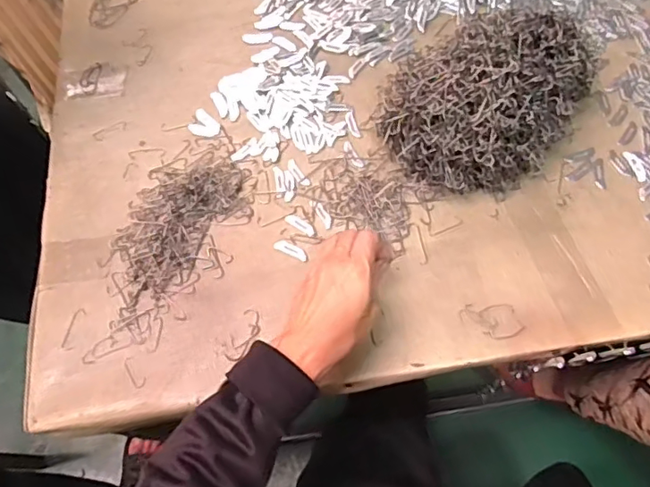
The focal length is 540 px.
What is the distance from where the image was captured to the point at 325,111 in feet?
2.010

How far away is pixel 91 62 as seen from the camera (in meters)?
0.663

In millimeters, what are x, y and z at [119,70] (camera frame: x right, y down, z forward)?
(-254, -214, 653)

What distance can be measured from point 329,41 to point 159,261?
0.335 m

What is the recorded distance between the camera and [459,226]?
1.802ft

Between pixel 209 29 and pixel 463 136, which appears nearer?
pixel 463 136

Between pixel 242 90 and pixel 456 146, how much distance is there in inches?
10.55

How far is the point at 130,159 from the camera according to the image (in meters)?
0.603

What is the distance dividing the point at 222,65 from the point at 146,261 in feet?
0.851

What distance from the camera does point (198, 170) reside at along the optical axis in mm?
586

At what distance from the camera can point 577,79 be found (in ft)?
1.744

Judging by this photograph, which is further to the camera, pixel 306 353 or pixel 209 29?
pixel 209 29

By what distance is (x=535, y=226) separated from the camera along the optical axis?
1.790 ft

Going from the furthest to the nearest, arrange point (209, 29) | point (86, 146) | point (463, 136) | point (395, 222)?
point (209, 29) > point (86, 146) > point (395, 222) > point (463, 136)

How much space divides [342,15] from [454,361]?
444 mm

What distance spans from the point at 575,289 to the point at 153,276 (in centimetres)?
41.2

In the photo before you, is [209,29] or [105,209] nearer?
[105,209]

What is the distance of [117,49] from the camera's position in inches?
26.49

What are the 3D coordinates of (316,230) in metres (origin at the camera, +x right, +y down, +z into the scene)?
(-0.009, -0.013, 0.555)

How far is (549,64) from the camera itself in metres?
0.507

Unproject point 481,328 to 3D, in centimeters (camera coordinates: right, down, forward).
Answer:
(14.6, 7.9, 50.8)

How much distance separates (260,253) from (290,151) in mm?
123

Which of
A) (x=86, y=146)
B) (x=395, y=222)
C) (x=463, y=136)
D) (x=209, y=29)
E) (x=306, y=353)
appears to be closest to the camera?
(x=306, y=353)
